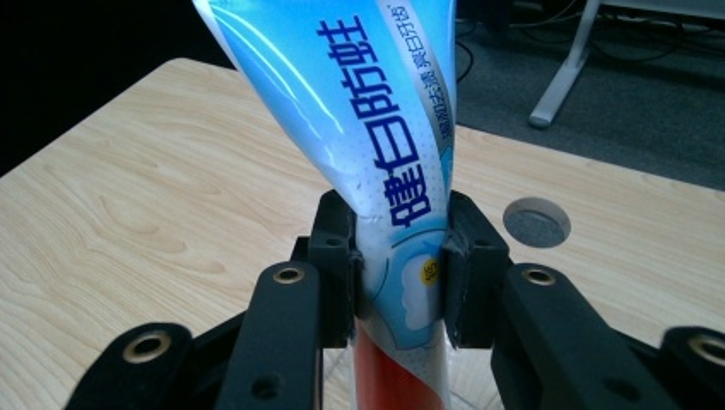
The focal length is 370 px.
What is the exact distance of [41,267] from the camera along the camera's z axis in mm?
338

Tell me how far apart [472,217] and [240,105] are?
423 millimetres

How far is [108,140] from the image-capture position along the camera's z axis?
17.59 inches

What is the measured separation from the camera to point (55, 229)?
366 millimetres

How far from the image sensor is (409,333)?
8.8 cm

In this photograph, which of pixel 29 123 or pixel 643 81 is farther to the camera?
pixel 643 81

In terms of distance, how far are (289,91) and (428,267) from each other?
0.050 meters

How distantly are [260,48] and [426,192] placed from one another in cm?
4.7

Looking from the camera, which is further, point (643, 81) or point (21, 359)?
point (643, 81)

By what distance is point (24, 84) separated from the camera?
23.04 inches

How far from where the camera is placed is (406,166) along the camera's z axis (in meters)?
0.082

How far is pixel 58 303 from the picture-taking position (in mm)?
311

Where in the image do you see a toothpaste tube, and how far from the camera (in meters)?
(377, 163), 0.081 meters

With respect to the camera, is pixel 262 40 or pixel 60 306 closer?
pixel 262 40

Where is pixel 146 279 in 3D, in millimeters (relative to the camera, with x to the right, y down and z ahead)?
(-182, 63, 313)

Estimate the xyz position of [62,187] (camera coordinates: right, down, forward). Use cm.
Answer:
(-32.9, -1.9, 40.5)

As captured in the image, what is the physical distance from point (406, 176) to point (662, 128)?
1.421 meters

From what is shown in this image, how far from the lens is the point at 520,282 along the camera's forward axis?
70 millimetres
